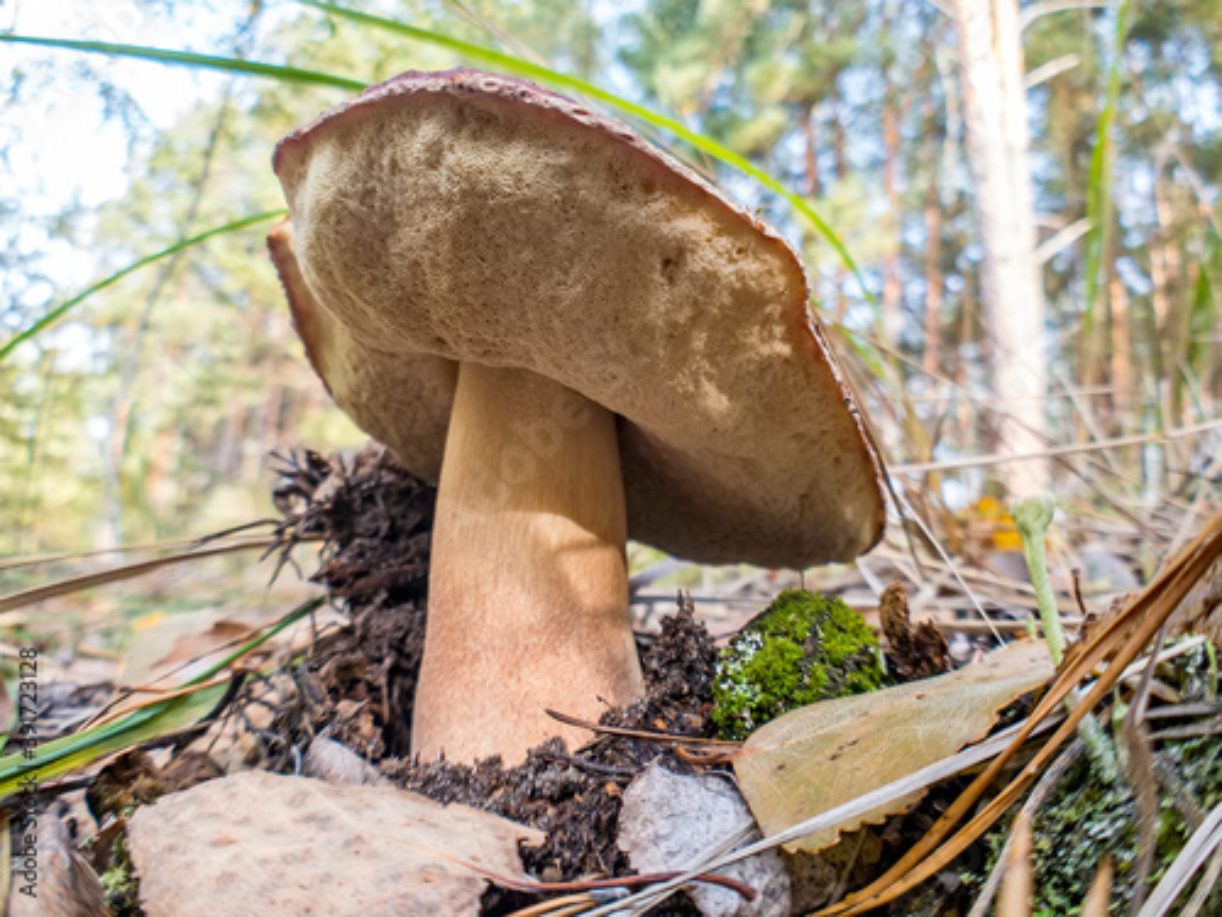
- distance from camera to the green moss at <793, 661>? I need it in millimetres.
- Relative to the camera, the green moss at <793, 661> sits at a depth of 156 mm.
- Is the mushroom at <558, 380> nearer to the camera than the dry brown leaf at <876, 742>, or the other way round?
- Looking at the dry brown leaf at <876, 742> and the mushroom at <558, 380>, the camera sits closer to the dry brown leaf.
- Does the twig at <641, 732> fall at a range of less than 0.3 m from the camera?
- Yes
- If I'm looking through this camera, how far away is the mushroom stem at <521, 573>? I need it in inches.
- Measured from the camera, the mushroom stem at <521, 573> is 7.0 in away.
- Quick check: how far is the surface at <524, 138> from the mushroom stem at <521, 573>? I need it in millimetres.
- Between the surface at <524, 138> and the mushroom stem at <521, 573>, the distance is 88 mm.
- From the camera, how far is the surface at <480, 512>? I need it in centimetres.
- The range from the camera to the surface at <480, 512> is 18.0 cm.
